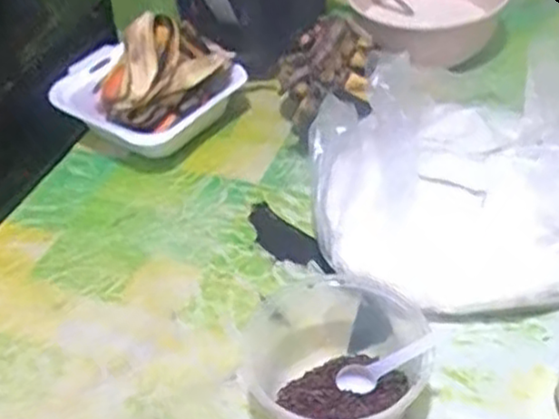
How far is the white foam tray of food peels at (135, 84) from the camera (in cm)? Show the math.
Opposite edges: (49, 100), (247, 74)
Actual size ≈ 17.1 cm
Size in the image = sqrt((247 - 49)^2 + (100 - 74)^2) = 200 px
Focal length ≈ 730 px
Depth = focal length * actual size / size in the image = 730 * 17.1 / 200 = 62.4 cm
